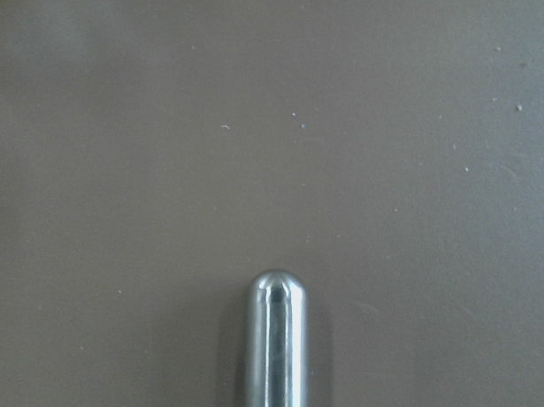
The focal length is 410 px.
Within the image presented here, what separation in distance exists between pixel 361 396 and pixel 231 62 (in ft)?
0.518

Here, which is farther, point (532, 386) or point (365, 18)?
point (365, 18)

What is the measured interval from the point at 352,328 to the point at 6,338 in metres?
0.143

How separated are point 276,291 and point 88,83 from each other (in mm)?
127

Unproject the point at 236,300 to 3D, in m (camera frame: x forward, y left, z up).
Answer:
(0.174, 0.015, -0.041)

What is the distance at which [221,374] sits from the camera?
0.552 ft

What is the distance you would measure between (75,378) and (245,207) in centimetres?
9.9

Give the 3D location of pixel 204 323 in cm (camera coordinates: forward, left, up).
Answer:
(17.2, 2.8, -5.0)

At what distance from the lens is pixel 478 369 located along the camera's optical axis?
0.567ft

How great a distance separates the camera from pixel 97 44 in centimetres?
19.2

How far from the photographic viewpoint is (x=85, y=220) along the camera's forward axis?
0.581 feet

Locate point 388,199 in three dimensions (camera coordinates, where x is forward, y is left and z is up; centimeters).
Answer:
(18.4, -5.2, 0.2)

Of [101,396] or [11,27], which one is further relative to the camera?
[11,27]

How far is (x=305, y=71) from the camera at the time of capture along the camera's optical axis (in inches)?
7.61

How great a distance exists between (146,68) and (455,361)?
0.188 meters

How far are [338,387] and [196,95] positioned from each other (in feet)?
0.463

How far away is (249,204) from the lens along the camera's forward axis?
0.181 meters

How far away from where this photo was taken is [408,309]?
17.6 centimetres

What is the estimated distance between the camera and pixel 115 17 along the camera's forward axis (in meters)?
0.194

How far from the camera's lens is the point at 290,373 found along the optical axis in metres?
0.151

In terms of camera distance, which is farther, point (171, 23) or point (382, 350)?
point (171, 23)
